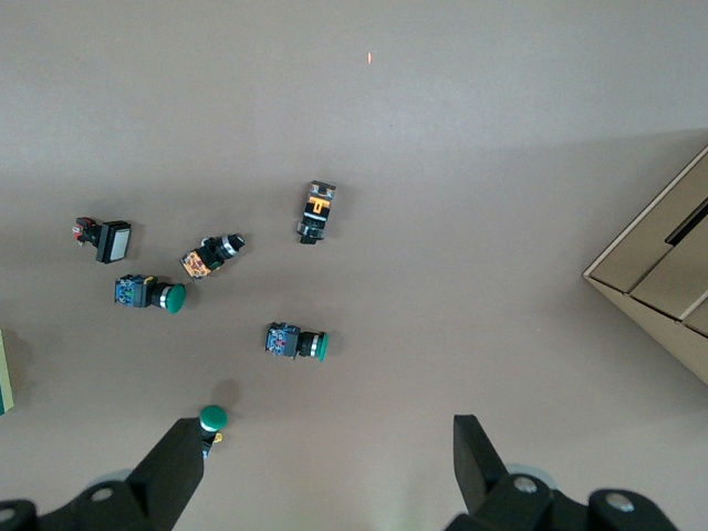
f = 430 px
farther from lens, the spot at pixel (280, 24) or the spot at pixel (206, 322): spot at pixel (206, 322)
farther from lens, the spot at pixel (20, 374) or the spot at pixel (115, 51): spot at pixel (20, 374)
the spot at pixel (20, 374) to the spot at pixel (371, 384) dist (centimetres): 49.1
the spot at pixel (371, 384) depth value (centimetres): 60.5
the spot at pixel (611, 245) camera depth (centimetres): 55.2
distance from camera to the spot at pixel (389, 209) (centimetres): 54.1
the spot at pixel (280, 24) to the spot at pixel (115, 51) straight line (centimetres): 19.4
